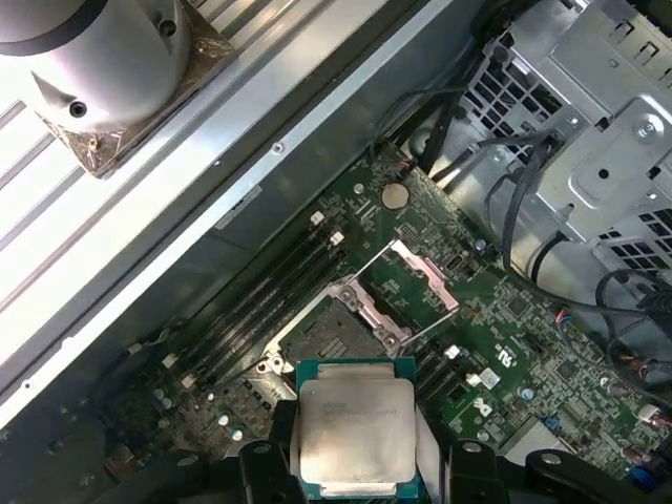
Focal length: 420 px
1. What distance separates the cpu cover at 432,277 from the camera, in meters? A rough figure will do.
0.28m
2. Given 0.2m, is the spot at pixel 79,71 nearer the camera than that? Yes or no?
no
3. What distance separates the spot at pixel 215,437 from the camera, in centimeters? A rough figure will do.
31cm
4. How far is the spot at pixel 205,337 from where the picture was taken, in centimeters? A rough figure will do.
31cm
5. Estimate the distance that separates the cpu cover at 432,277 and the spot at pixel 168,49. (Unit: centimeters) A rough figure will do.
26cm
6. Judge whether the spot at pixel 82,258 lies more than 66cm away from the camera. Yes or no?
no
